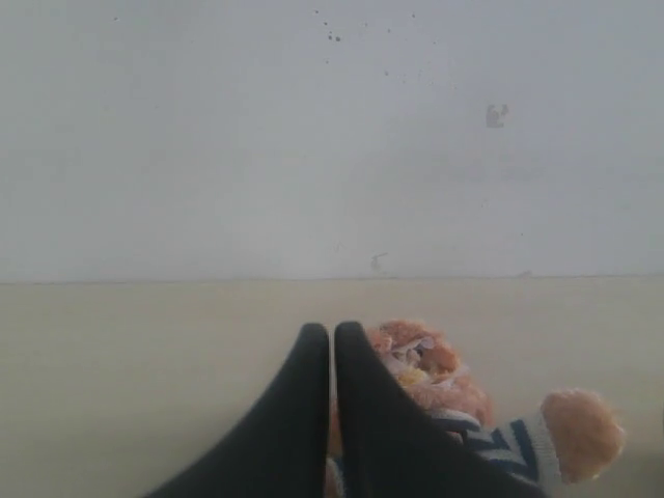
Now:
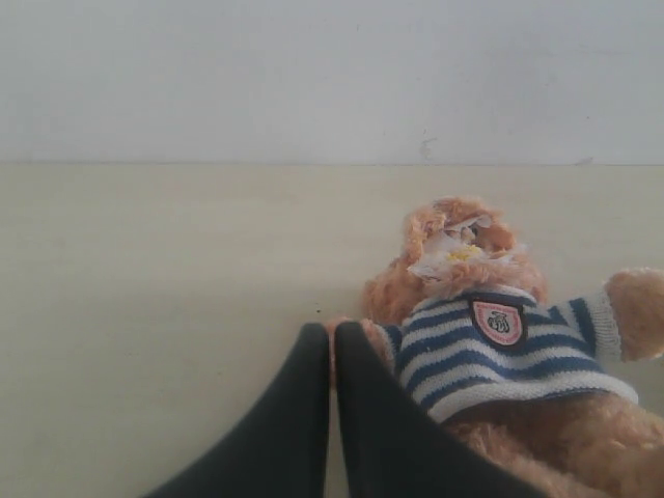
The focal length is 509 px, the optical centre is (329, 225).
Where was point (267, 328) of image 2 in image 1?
hidden
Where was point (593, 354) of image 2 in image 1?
[536, 478]
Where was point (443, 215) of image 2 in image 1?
[389, 338]
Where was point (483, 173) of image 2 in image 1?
[431, 286]
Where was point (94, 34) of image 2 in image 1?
[57, 163]
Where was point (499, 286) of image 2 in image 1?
[443, 411]
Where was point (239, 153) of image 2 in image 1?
[195, 270]
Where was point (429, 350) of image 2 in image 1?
hidden
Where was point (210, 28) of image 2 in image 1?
[170, 157]
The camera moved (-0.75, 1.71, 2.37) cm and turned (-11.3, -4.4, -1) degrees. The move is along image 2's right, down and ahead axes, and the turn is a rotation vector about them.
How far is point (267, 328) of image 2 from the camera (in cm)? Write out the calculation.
In image 1: hidden, so can't triangulate
Depth ≈ 41.2 cm
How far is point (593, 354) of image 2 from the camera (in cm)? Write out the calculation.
In image 1: (536, 478)
Lens distortion: small
Corrected for the turn = (536, 478) rotated by (11.3, 4.4, 1) degrees = (562, 372)
Shift in x = 562 - 593 = -31 px
Pixels from centre = 562 - 329 = 233 px
Depth = (focal length × move right - pixels from centre × move ahead) / shift = (509 × (-0.75) - 233 × 2.37) / (-31) = (-381.75 - 552.21) / (-31) = -933.96 / (-31) = 30.1 cm
